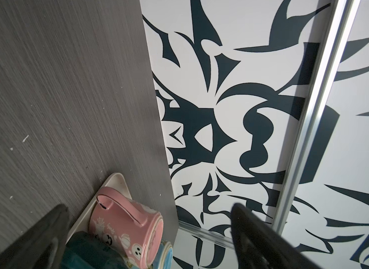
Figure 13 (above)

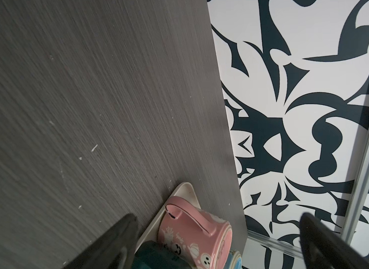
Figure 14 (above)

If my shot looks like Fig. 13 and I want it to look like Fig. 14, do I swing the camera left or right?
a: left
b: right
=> a: left
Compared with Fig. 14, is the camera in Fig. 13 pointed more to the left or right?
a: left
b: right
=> b: right
